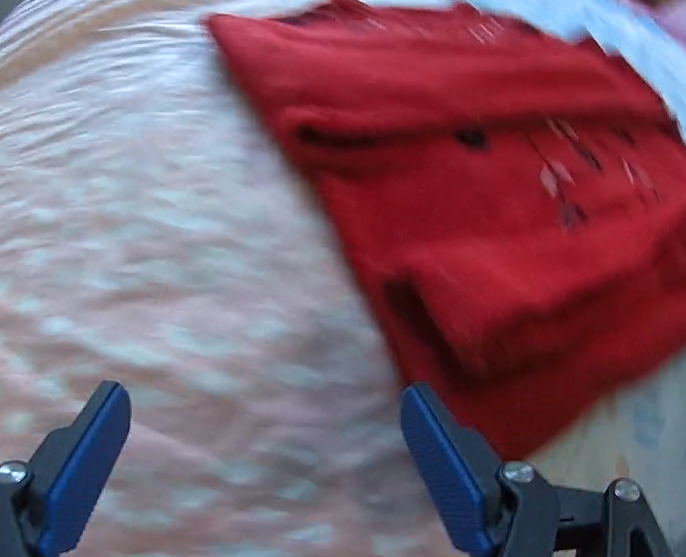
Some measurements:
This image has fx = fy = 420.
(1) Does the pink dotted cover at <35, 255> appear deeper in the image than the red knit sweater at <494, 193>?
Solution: no
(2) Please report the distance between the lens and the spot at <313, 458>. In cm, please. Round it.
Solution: Maybe 13 centimetres.
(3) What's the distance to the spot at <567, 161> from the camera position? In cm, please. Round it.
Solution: It's roughly 23 centimetres from the lens.
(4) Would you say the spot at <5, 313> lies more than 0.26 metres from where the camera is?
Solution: no
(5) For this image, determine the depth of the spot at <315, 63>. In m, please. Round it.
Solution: It's 0.22 metres away.
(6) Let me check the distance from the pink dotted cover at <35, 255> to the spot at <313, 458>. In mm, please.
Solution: Approximately 140 millimetres.
